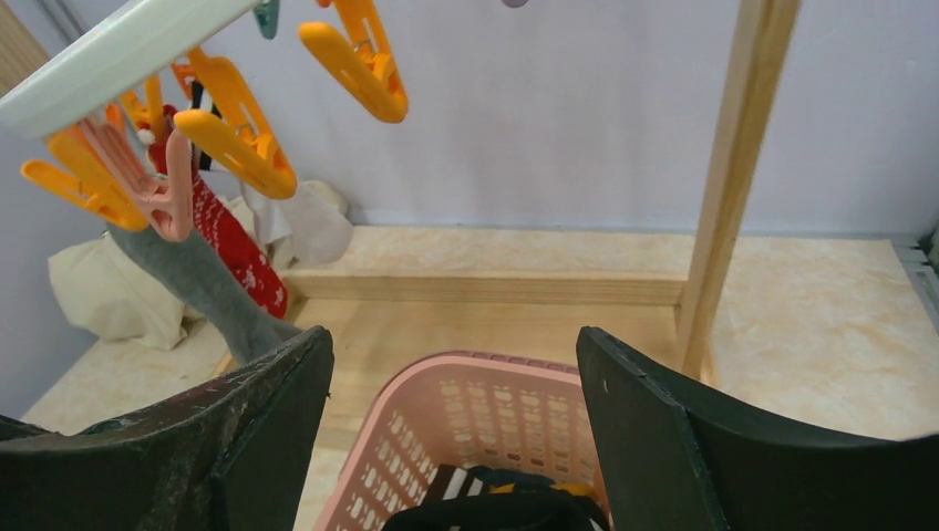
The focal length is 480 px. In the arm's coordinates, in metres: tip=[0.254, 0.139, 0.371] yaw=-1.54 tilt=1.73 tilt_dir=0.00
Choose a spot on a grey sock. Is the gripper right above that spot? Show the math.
Grey sock: pixel (184, 264)
Going straight down, the gripper lands: below the picture
Gap right in the picture ≈ -0.221 m
Gap up in the picture ≈ 0.169 m
Picture right, in the arm's axes = (cos(yaw), sin(yaw)) = (cos(-1.54), sin(-1.54)) = (0.031, -1.000)
Picture up, in the arm's axes = (-sin(yaw), cos(yaw)) = (1.000, 0.031)
Move = gap right × picture right + gap up × picture up = -0.221 × (0.031, -1.000) + 0.169 × (1.000, 0.031) = (0.162, 0.226) m
New position = tip + move = (0.254, 0.139) + (0.162, 0.226) = (0.416, 0.365) m
Distance to move = √(0.162² + 0.226²) = 0.278 m
Lined up (within 0.02 m)? 0.278 ≥ 0.02, so no
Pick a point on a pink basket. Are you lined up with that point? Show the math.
Pink basket: pixel (474, 408)
Going straight down, the gripper lands: below the picture
Gap right in the picture ≈ -0.033 m
Gap up in the picture ≈ 0.132 m
Picture right, in the arm's axes = (cos(yaw), sin(yaw)) = (cos(-1.54), sin(-1.54)) = (0.031, -1.000)
Picture up, in the arm's axes = (-sin(yaw), cos(yaw)) = (1.000, 0.031)
Move = gap right × picture right + gap up × picture up = -0.033 × (0.031, -1.000) + 0.132 × (1.000, 0.031) = (0.131, 0.037) m
New position = tip + move = (0.254, 0.139) + (0.131, 0.037) = (0.385, 0.176) m
Distance to move = √(0.131² + 0.037²) = 0.136 m
Lined up (within 0.02 m)? 0.136 ≥ 0.02, so no
